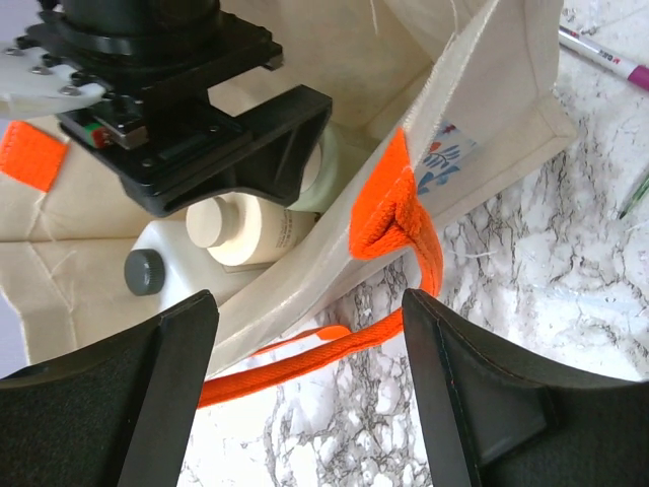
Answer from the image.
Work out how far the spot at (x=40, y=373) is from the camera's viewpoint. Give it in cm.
7.2 centimeters
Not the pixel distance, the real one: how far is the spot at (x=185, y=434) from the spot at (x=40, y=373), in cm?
5.4 centimeters
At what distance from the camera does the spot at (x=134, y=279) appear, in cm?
29.7 centimeters
